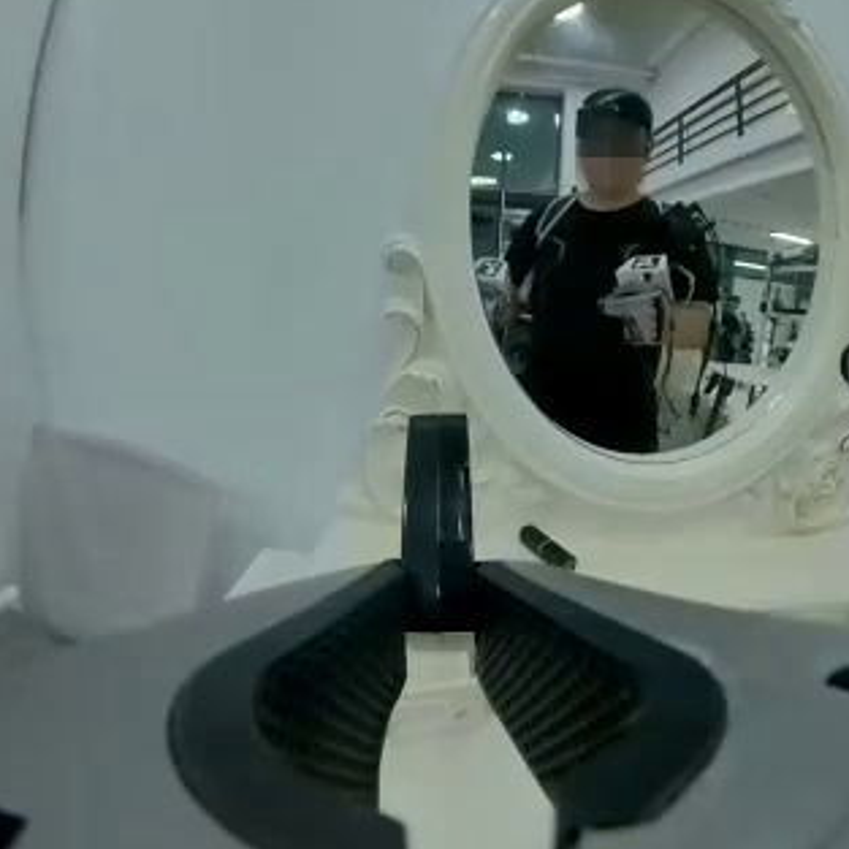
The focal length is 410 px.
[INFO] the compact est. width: 1.9 cm
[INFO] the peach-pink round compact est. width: no peach-pink round compact in this image
